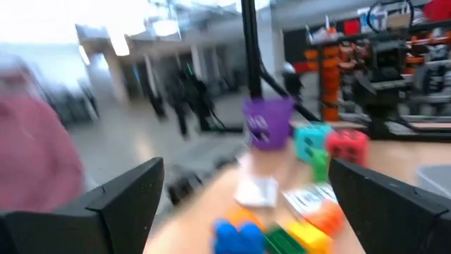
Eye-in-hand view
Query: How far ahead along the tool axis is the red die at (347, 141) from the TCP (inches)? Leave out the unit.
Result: 13
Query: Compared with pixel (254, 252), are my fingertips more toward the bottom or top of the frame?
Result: top
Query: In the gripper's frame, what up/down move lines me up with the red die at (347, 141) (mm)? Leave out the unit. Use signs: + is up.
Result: -133
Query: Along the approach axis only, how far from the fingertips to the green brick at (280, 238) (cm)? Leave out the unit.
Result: 14
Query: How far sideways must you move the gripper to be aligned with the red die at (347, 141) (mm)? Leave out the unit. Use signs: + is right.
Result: +235
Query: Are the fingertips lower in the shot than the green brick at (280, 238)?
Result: no
